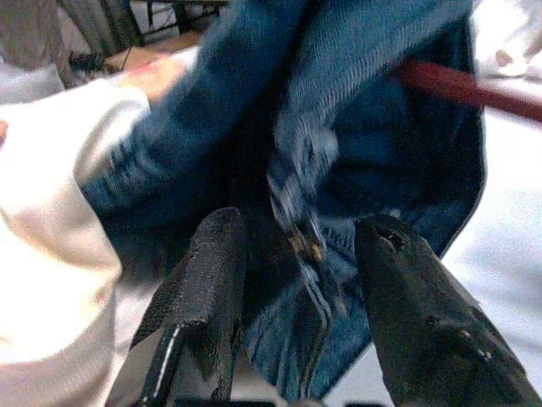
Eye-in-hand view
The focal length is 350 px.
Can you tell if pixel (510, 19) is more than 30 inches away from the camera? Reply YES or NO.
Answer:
NO
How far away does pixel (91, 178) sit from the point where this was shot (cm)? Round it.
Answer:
12 centimeters
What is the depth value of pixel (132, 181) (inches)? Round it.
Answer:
4 inches
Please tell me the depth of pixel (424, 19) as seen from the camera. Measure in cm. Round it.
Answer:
9 centimeters
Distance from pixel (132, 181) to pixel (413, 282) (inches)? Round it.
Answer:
4 inches
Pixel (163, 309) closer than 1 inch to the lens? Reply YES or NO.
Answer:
NO
